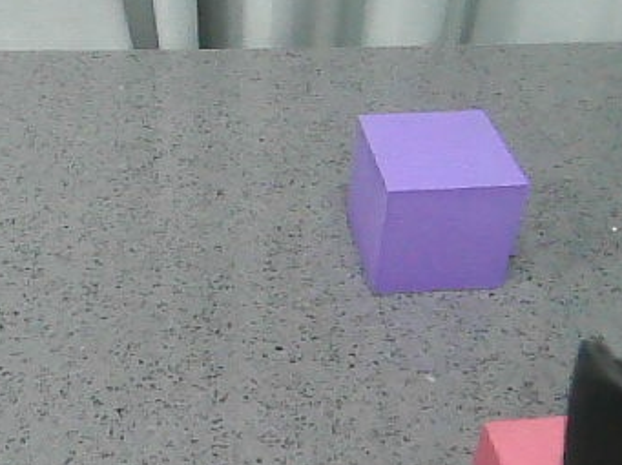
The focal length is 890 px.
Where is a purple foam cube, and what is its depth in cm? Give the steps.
Position in the image: (436, 183)
Opposite edges: (434, 113), (442, 288)
Span in pixels = √((442 - 434)² + (288 - 113)²) = 175 px
Real span ≈ 8.1 cm
Distance from the camera = focal length · real span / span in pixels = 890 · 8.1 / 175 = 41.2 cm
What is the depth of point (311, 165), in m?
0.492
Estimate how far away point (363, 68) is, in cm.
57.9
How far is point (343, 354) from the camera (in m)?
0.380
